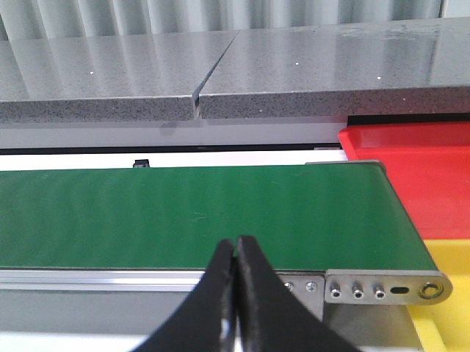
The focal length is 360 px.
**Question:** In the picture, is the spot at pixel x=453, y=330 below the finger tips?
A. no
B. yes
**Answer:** B. yes

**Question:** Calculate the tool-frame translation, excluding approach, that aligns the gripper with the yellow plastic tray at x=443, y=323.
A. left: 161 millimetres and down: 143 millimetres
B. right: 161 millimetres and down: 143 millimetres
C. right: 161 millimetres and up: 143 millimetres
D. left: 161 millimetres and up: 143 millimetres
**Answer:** B. right: 161 millimetres and down: 143 millimetres

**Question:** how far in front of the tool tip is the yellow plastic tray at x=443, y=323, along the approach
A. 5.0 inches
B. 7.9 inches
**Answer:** A. 5.0 inches

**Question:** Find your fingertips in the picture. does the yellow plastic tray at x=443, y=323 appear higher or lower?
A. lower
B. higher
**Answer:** A. lower

